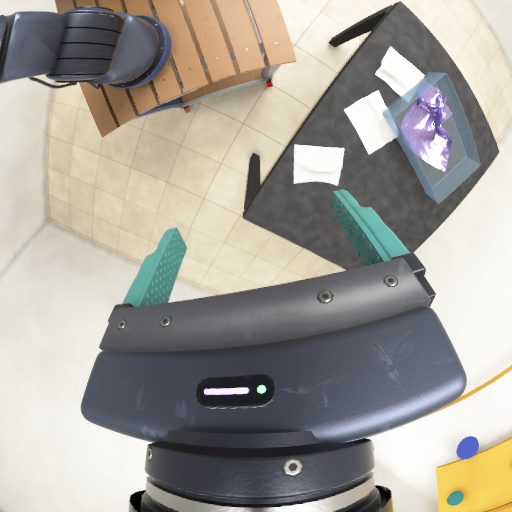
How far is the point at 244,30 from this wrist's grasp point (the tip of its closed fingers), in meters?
0.511

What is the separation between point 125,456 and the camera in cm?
83.2

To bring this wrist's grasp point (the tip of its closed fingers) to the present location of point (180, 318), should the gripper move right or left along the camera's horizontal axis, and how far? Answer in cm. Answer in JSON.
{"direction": "left", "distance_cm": 2.3}

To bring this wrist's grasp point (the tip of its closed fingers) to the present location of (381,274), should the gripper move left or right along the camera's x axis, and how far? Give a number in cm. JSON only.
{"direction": "right", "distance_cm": 3.9}

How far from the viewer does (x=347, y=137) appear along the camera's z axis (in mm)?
589

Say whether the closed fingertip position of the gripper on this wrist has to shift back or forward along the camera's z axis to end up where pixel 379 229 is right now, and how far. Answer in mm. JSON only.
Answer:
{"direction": "back", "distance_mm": 57}

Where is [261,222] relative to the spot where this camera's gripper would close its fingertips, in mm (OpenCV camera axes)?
(21, -99, 664)

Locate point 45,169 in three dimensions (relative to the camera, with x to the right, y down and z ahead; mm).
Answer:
(-1877, -771, 1221)

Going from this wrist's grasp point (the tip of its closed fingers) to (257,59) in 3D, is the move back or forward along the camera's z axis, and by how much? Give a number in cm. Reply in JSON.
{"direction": "forward", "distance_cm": 21.5}

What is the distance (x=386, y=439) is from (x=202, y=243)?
2.308 meters

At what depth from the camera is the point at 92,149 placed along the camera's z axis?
1.196m

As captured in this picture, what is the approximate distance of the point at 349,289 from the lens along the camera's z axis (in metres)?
0.059

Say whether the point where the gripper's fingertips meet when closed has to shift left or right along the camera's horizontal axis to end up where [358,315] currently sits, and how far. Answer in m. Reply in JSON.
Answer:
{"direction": "right", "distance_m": 0.027}

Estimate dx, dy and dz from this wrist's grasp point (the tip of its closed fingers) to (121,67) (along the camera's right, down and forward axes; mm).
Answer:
(-267, -350, 115)

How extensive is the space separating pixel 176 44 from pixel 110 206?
5.206ft

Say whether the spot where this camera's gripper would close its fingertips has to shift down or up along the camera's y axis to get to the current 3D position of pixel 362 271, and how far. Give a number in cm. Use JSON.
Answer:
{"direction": "down", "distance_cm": 3.0}

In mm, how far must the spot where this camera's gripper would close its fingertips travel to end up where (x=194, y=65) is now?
496

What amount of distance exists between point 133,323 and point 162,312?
1.3 centimetres

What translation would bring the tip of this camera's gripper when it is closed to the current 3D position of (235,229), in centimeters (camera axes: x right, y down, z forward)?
(-15.9, -18.1, 155.6)

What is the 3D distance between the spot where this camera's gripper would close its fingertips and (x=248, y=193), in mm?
749
